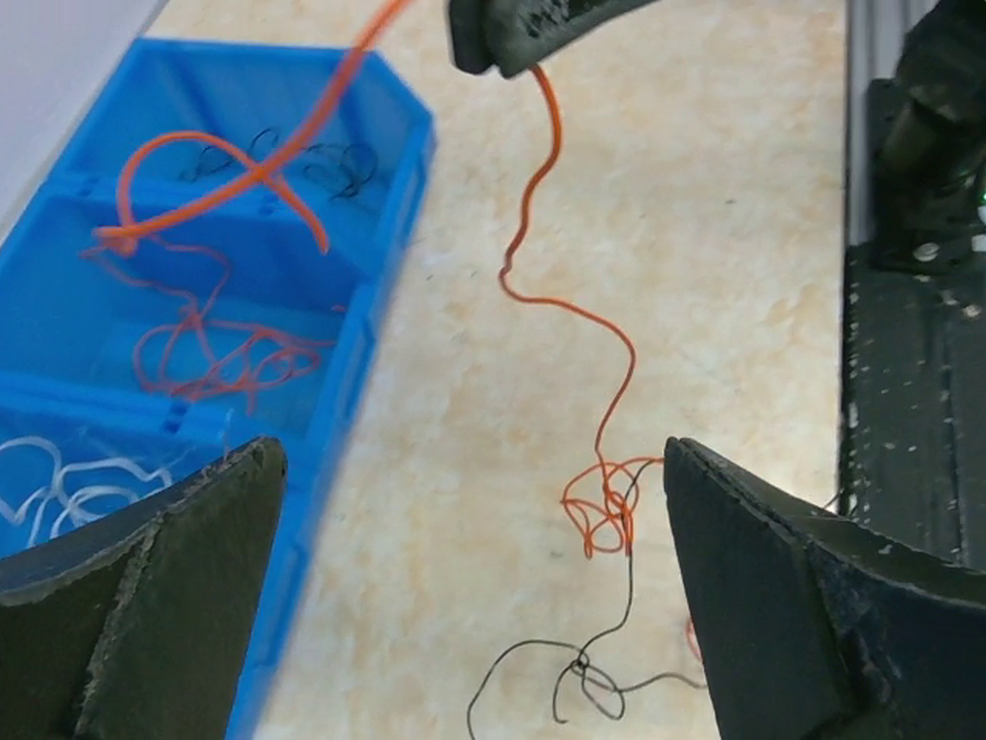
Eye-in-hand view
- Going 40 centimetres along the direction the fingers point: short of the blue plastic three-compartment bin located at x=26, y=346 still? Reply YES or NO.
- NO
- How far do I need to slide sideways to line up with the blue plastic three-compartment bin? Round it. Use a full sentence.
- Compared with the fingertips, the blue plastic three-compartment bin sits off to the side by 30 centimetres left.
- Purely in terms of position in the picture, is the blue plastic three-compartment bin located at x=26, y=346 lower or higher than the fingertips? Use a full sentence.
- The blue plastic three-compartment bin located at x=26, y=346 is higher in the picture.
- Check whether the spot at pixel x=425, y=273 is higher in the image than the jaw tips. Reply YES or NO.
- YES.
